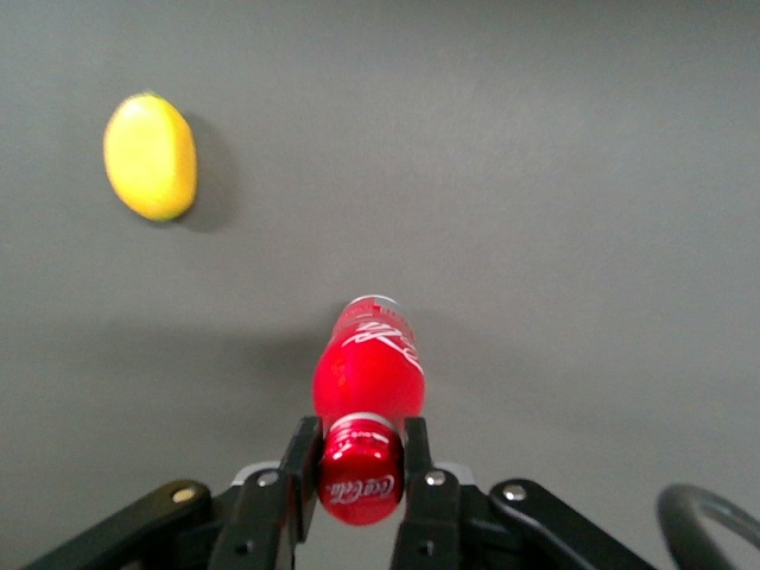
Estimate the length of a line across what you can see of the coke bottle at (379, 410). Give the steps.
Real size ≈ 4.0 cm
Opposite edges: (315, 410), (420, 410)
Apparent size = 420 − 315 = 105 px
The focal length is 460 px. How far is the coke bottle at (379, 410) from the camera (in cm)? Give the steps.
Depth = focal length × real size / apparent size = 460 × 4.0 / 105 = 17.5 cm
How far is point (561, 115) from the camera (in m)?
0.345
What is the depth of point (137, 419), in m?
0.354
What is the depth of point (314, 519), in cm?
37.0
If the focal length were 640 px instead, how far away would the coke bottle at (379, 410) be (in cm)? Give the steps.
Depth = focal length × real size / apparent size = 640 × 4.0 / 105 = 24.4 cm
